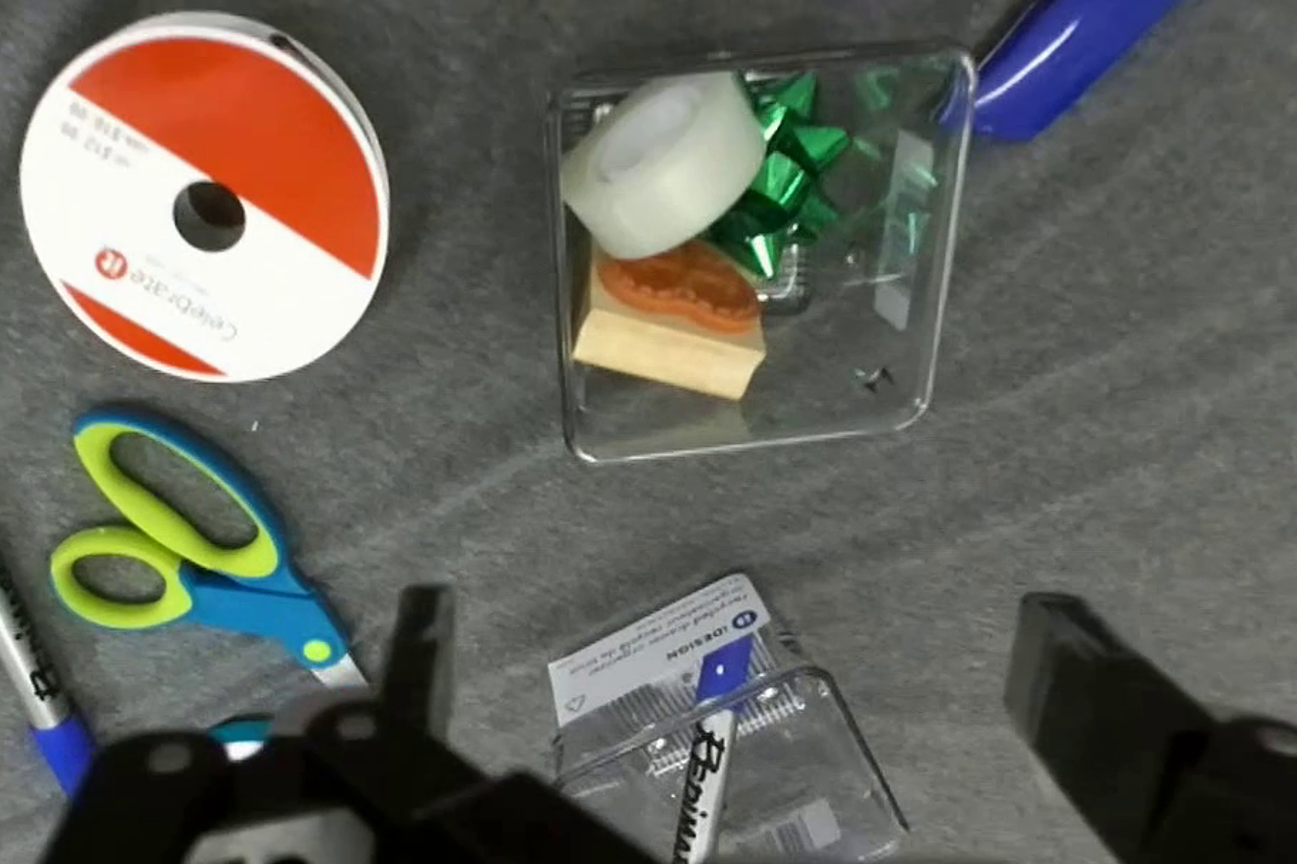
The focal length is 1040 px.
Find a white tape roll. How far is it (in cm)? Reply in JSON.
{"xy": [667, 160], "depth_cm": 26.3}
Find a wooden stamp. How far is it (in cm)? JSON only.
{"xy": [669, 342], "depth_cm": 28.9}
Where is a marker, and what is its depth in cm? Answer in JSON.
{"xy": [711, 763], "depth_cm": 39.8}
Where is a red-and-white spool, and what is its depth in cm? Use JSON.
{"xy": [285, 301], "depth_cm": 30.9}
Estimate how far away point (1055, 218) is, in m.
0.351
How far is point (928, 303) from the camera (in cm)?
27.9
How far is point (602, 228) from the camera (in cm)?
27.8
